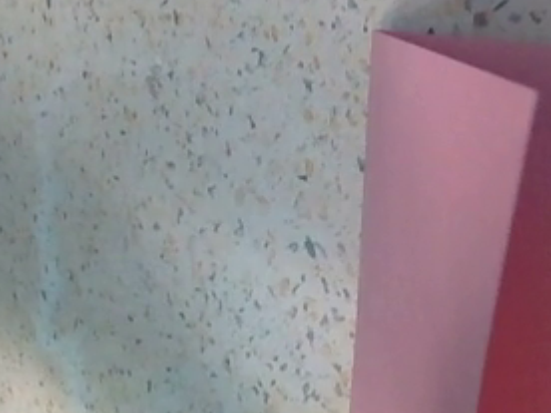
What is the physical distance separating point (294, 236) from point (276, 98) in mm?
32

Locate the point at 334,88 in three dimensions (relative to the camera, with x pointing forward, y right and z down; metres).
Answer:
(0.171, 0.013, -0.025)

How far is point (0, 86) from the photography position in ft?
1.009

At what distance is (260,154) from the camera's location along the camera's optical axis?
19.4cm

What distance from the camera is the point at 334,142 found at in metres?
0.173

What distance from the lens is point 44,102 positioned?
282mm

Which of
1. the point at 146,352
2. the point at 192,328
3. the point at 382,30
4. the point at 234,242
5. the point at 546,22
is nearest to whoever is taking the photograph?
the point at 546,22

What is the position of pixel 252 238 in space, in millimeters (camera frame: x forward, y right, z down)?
(200, -5, 8)

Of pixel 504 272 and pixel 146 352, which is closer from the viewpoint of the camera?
pixel 504 272

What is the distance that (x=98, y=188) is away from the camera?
26.0cm

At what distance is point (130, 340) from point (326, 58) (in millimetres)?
128

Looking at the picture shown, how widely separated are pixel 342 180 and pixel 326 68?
2.4 centimetres

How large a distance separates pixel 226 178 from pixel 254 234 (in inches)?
0.66

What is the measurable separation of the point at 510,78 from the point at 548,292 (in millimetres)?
38

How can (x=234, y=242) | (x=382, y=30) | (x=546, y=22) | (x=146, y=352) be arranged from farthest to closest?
(x=146, y=352) > (x=234, y=242) > (x=382, y=30) > (x=546, y=22)

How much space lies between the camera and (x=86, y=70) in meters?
0.255

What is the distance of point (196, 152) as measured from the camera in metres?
0.215

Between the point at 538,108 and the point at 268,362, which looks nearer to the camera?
the point at 538,108

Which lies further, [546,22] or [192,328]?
[192,328]

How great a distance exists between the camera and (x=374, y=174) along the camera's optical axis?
6.44 inches

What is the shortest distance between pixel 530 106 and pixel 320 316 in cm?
7.7

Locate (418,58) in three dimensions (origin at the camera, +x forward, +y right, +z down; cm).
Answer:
(14.8, 2.7, -2.8)

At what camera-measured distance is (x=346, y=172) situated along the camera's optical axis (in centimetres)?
17.1
